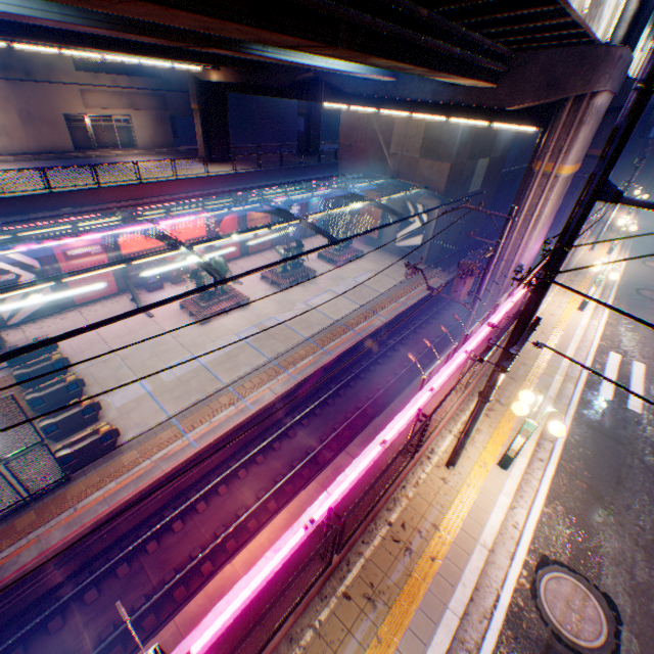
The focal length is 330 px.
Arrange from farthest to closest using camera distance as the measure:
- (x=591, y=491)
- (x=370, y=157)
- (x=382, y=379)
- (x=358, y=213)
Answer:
1. (x=358, y=213)
2. (x=370, y=157)
3. (x=382, y=379)
4. (x=591, y=491)

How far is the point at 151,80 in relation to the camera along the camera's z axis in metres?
36.2

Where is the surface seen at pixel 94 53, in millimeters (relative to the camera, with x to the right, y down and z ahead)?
(-14630, -17202, 20578)

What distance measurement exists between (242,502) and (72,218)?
1826 cm

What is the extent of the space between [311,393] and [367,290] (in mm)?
11452

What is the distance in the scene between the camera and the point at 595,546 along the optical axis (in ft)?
22.1

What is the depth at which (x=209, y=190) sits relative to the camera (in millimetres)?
25000

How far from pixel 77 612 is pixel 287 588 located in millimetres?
11939

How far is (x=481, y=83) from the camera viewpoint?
1407cm

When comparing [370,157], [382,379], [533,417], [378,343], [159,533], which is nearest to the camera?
[533,417]

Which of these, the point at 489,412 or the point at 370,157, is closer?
the point at 489,412

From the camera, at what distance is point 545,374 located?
10.8 m

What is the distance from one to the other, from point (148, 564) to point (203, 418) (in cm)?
568

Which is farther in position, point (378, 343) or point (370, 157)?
point (370, 157)

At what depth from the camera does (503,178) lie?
46.0 m

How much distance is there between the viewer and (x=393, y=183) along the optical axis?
31047 millimetres

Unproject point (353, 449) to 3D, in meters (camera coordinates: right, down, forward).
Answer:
(1.18, 5.54, 14.84)

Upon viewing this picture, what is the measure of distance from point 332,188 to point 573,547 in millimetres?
24349

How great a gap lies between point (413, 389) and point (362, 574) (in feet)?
42.9

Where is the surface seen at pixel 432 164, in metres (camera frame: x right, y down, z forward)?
(9.06, -13.96, 28.02)

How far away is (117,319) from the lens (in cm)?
1057

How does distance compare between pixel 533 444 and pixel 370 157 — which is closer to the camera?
pixel 533 444

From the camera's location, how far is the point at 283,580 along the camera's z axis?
4.84 meters
